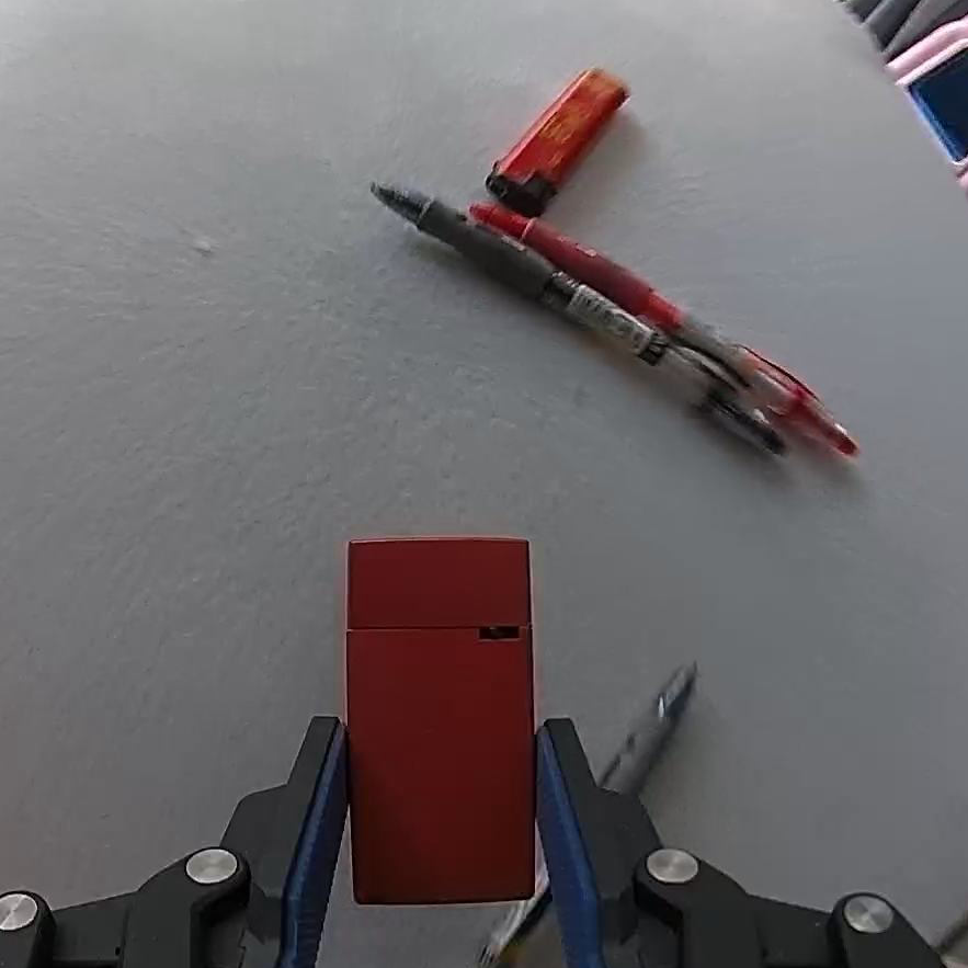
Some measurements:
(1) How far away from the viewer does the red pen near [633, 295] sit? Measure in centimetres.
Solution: Estimated at 16.3 cm.
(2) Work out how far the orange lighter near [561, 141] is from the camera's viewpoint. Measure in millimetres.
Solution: Maybe 166 mm.
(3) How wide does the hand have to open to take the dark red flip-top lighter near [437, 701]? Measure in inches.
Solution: Probably around 1.3 in.
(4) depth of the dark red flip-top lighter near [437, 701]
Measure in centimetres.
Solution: Depth: 11.5 cm.
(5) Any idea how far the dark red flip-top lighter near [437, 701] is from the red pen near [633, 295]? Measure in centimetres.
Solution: I get 11.8 cm.
